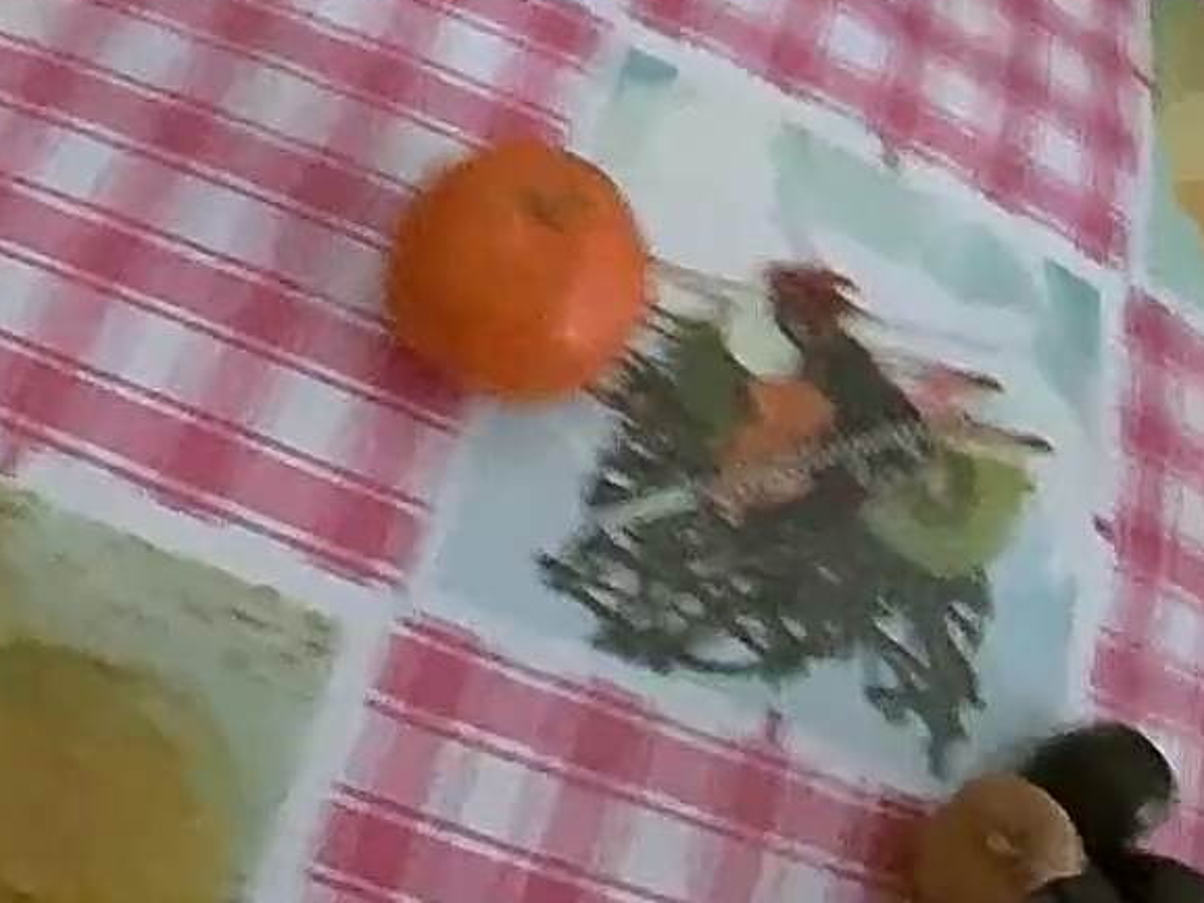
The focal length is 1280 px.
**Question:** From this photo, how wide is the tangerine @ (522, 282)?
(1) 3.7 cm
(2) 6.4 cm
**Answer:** 1

